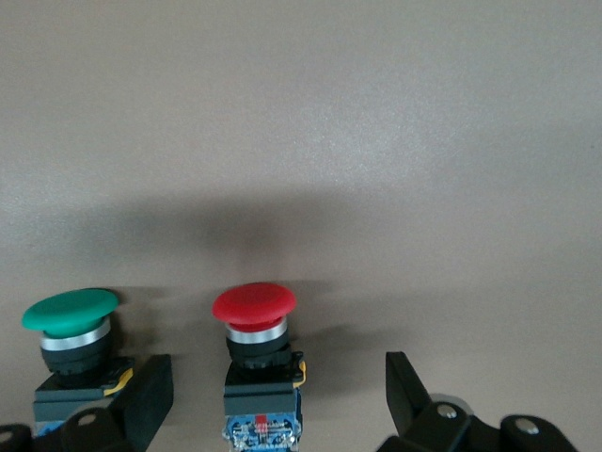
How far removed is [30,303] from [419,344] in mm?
208

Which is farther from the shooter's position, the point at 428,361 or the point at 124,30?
the point at 428,361

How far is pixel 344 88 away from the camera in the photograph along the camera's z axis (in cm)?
17.7

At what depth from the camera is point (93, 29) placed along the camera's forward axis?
0.173 m

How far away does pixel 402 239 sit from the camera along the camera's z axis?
7.35 inches

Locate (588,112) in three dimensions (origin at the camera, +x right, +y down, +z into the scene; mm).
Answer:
(142, -57, 179)

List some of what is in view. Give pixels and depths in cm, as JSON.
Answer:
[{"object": "green button", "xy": [74, 345], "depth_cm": 16.5}, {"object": "red button", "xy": [254, 363], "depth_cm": 16.9}]

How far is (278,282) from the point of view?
0.190 m

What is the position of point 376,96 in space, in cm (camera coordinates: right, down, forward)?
(3.6, -6.4, 17.8)

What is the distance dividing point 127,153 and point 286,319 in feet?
0.375

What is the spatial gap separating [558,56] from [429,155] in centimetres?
7.8

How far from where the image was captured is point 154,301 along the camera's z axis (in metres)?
0.191

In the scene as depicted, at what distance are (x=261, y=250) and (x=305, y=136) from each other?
0.062 m

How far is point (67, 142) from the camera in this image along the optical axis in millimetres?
180

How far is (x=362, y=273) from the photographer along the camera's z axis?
0.189 metres

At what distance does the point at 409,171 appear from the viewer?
0.182 metres
